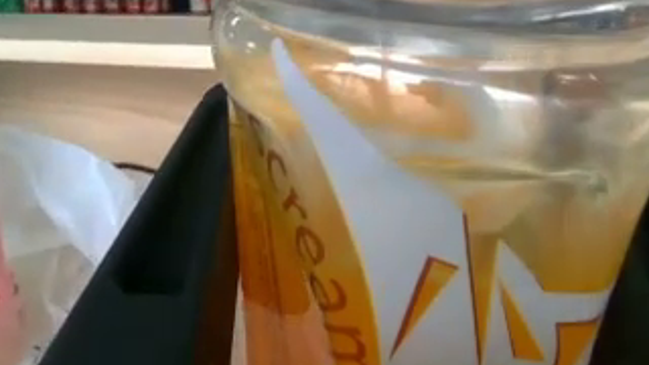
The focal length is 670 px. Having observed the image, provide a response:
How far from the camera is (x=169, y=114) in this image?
2.176ft

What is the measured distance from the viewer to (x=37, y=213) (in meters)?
0.45

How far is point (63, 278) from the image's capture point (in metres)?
0.48

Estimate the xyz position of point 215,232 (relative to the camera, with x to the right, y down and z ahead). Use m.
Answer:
(-0.014, 0.006, 0.089)

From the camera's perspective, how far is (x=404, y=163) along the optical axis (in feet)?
0.26

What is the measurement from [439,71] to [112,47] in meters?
0.51

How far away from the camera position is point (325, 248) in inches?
3.31

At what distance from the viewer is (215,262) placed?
0.287ft

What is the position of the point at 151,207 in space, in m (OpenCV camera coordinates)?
(-0.023, 0.003, 0.091)

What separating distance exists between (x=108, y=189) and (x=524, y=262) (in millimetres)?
375

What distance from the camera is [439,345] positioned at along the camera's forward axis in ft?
0.28

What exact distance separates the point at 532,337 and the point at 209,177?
49mm

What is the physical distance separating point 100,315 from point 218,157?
0.107ft

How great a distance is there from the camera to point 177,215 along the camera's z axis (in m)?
0.09

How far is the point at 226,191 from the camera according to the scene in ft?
0.32

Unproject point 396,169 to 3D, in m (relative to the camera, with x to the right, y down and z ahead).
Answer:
(0.008, -0.002, 0.078)
